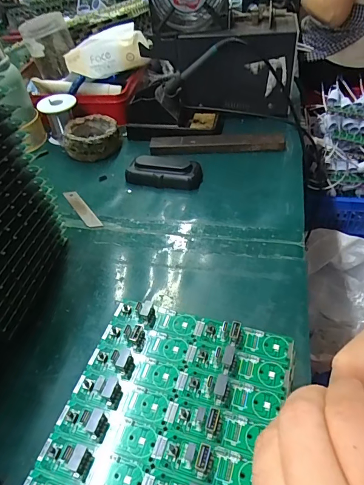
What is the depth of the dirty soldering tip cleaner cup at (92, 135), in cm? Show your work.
Edges: (62, 138), (122, 138)
True span ≈ 9.8 cm
Apparent span = 122 − 62 = 60 px
Focal length ≈ 370 px
Depth = focal length × true span / apparent span = 370 × 9.8 / 60 = 60.4 cm
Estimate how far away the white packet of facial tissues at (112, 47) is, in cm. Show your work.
Edges: (67, 68), (150, 40)
True span ≈ 15.6 cm
Apparent span = √((150 − 67)² + (68 − 40)²) = 88 px
Depth = focal length × true span / apparent span = 370 × 15.6 / 88 = 65.6 cm
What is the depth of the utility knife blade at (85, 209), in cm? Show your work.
Edges: (68, 192), (97, 228)
True span ≈ 6.3 cm
Apparent span = √((97 − 68)² + (228 − 192)²) = 46 px
Depth = focal length × true span / apparent span = 370 × 6.3 / 46 = 50.7 cm
